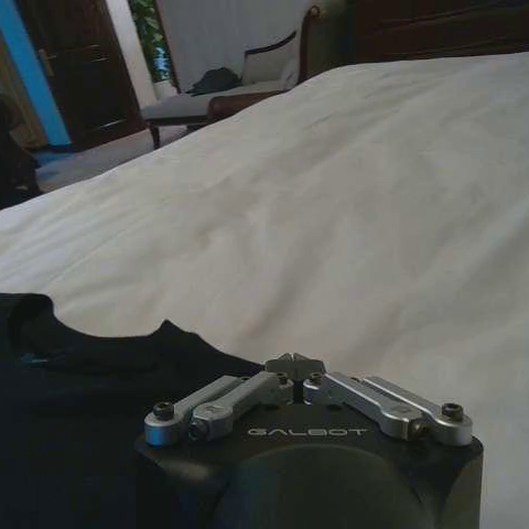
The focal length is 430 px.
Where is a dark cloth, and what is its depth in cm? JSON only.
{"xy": [222, 79], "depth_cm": 357.6}
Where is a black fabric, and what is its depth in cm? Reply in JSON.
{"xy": [38, 405], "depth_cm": 26.8}
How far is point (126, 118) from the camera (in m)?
4.707
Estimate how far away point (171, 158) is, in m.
0.774
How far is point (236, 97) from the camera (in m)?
1.678
